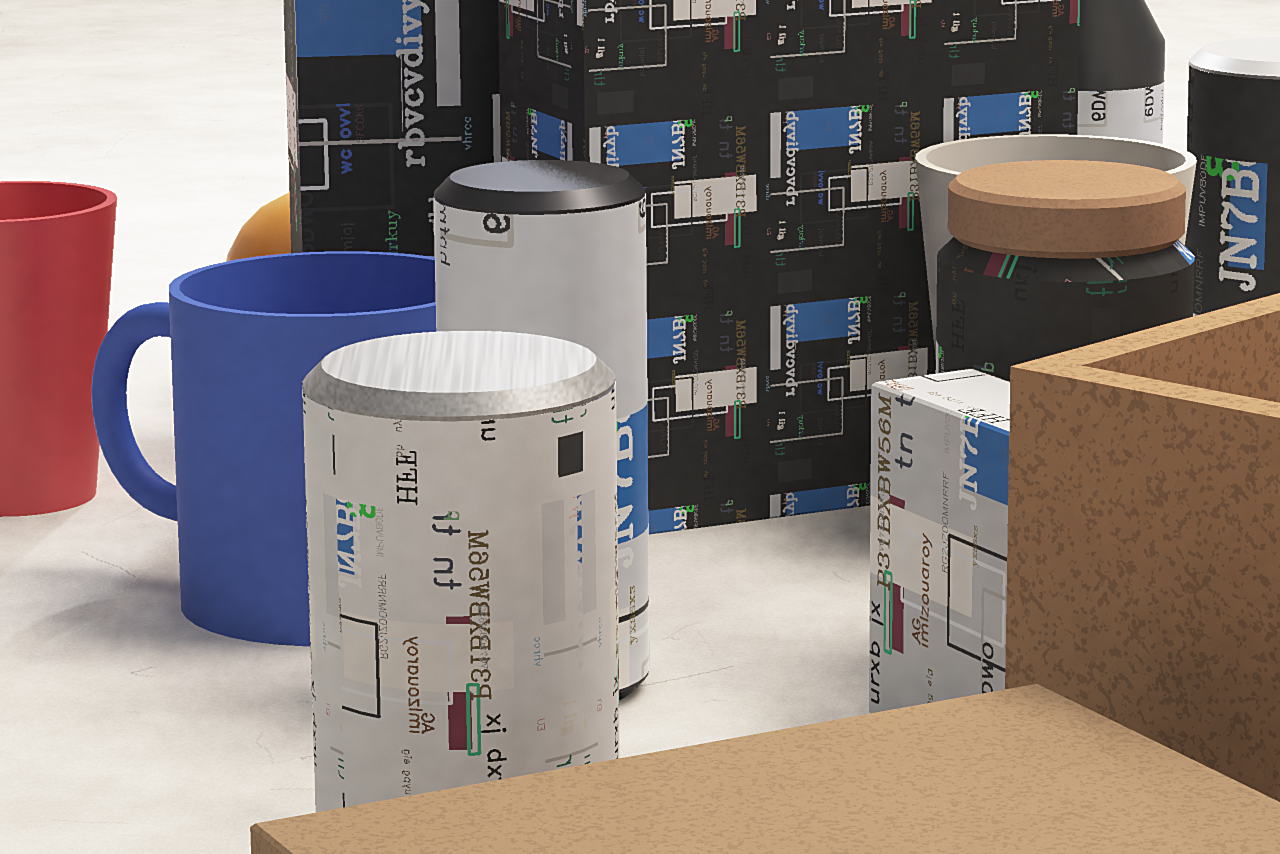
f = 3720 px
Distance from camera to pixel (240, 487) minus distance to pixel (1028, 774): what is it, in mm?
about 283mm
Which object lies further away from the lens, pixel (932, 98) or pixel (587, 303)?
pixel (932, 98)
i need the depth for pixel (625, 587)
I need it in mm.
about 940mm
depth from camera for pixel (440, 629)
I need it in mm.
about 765mm
Looking at this photo, what's the depth of pixel (623, 427), in mm?
about 929mm
dist pixel (440, 629) to pixel (932, 98), in mm?
about 394mm
